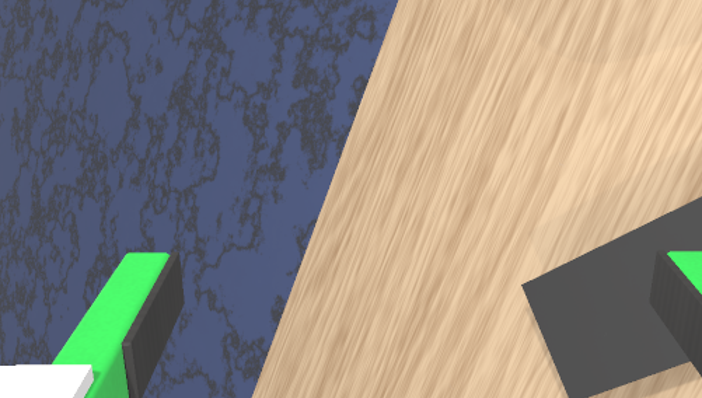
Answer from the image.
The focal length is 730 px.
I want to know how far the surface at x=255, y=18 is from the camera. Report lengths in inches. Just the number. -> 67.5
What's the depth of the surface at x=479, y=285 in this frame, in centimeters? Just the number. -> 35.1
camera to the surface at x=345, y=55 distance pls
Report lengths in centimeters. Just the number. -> 150.6
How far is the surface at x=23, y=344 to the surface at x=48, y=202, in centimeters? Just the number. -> 49.3
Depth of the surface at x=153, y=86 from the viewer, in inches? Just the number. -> 79.1
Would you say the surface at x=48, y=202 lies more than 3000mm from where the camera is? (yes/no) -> no
